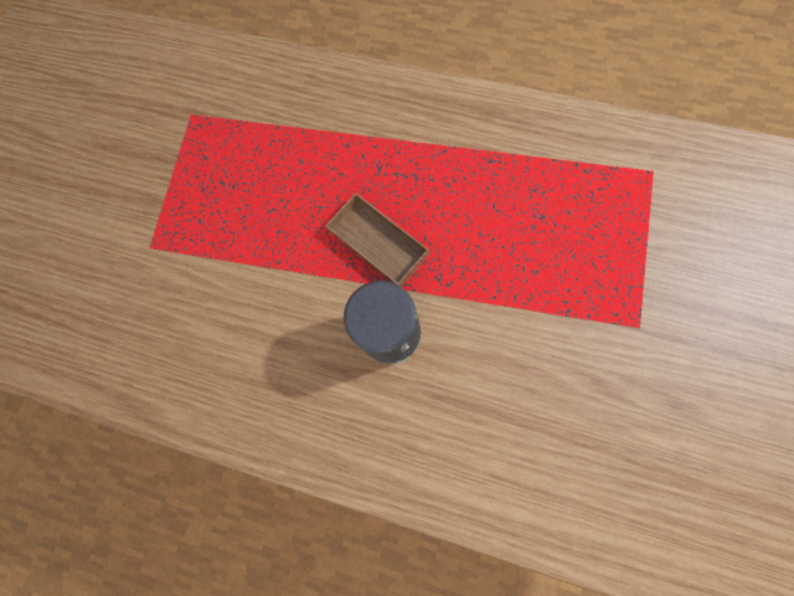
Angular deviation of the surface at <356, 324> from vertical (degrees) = 90 degrees
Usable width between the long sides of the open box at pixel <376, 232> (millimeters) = 53 mm
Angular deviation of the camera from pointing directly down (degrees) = 14 degrees
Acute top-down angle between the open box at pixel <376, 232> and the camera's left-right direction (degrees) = 41 degrees
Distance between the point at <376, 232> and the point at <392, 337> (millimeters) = 187 mm
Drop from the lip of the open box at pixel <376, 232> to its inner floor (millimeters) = 19 mm
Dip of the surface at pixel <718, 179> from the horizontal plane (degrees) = 0 degrees
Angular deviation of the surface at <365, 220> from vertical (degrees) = 90 degrees
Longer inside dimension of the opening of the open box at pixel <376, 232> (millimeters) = 116 mm
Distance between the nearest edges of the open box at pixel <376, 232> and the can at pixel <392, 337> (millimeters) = 18 mm
